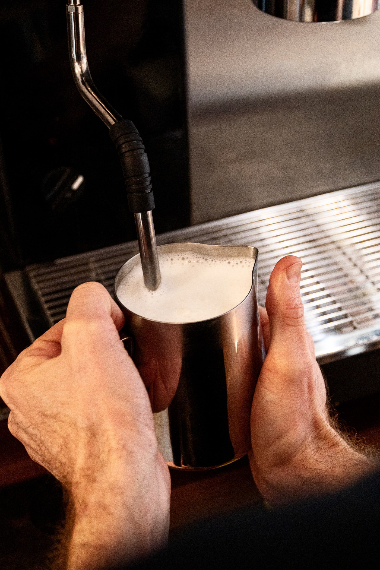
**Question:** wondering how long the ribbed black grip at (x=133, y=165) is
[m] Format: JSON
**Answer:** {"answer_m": 0.055}

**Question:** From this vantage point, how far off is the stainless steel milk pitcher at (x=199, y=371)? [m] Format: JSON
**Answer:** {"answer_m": 0.467}

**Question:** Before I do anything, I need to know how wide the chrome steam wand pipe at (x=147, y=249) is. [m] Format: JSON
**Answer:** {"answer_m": 0.010}

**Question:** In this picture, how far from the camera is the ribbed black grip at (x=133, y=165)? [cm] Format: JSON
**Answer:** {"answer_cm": 48.5}

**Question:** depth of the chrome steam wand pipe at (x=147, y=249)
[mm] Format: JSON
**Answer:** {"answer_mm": 487}

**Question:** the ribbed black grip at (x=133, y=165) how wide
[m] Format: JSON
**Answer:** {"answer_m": 0.016}

